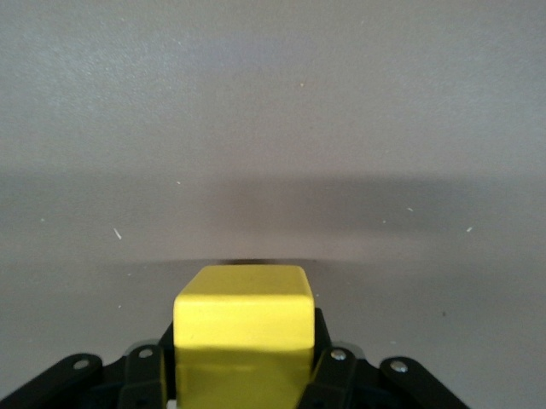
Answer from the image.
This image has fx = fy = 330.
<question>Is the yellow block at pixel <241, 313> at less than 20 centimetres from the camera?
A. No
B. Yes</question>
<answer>B</answer>
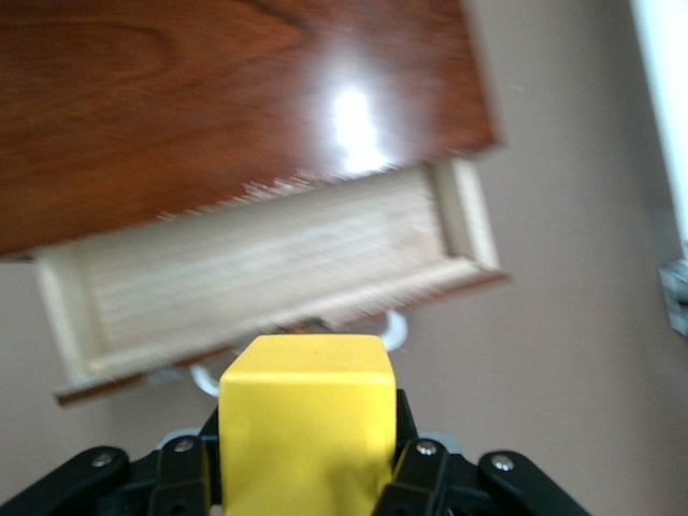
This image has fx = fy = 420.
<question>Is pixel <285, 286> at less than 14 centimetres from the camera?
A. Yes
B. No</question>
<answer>B</answer>
